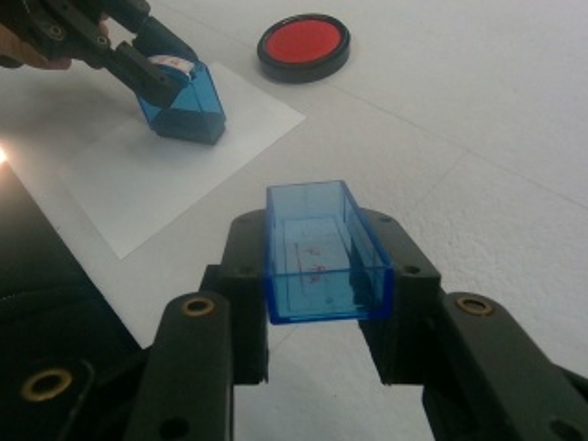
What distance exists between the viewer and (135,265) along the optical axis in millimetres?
219

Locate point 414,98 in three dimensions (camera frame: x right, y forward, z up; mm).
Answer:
(78, 262, 79)

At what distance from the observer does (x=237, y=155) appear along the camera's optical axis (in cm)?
25.5

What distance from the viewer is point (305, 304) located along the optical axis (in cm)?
7.8

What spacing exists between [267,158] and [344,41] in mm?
110

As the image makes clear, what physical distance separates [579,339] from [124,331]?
0.21m

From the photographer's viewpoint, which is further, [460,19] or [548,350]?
[460,19]

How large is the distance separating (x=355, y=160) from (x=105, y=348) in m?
0.17

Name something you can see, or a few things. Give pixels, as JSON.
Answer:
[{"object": "clear blue cap", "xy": [326, 250]}]

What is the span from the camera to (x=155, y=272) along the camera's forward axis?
0.704 ft

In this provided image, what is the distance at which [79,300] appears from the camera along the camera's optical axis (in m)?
0.21

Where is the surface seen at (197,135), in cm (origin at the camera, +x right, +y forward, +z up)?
(-6.4, 26.0, 5.6)

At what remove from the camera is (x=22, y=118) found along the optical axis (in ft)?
1.02

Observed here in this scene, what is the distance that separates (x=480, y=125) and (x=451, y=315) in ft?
0.67

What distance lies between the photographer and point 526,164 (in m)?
0.22

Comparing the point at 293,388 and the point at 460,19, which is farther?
the point at 460,19

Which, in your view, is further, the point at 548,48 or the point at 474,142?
the point at 548,48

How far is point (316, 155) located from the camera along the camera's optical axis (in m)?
0.25
